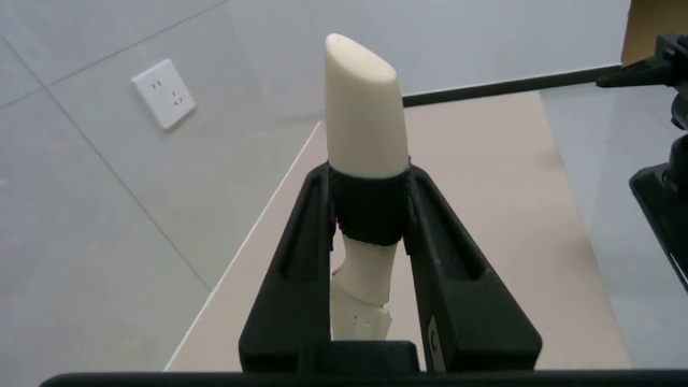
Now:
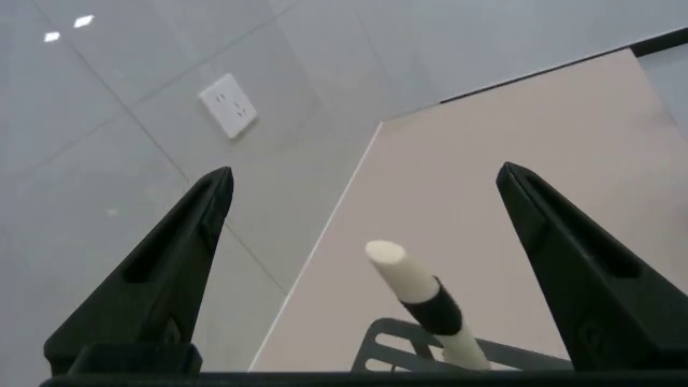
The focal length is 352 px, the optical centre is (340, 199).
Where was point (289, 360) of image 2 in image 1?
[210, 361]
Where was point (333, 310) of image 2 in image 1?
hidden
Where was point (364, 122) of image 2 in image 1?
[303, 119]
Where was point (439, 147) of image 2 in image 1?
hidden
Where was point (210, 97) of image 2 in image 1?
[145, 83]
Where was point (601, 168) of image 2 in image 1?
[505, 200]
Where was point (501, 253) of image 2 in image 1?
hidden
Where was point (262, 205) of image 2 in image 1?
[192, 201]
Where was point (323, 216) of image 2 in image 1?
[253, 213]
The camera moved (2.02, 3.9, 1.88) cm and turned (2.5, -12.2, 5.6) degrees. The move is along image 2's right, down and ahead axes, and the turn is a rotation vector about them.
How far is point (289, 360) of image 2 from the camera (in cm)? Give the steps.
In image 1: (210, 361)
Lens distortion: small
Without the rotation = (210, 361) rotated by (-2.5, 12.2, -5.6) degrees = (305, 380)
Parallax in y = 380 − 360 = 20 px
Pixels from centre = 380 − 199 = 181 px
Depth = (focal length × move down − pixels from centre × move ahead) / parallax = (352 × 3.9 − 181 × 1.88) / 20 = (1372.8 − 340.28) / 20 = 1032.52 / 20 = 51.6 cm
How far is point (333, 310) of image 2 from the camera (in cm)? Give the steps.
In image 1: hidden, so can't triangulate
Estimated depth ≈ 56.8 cm
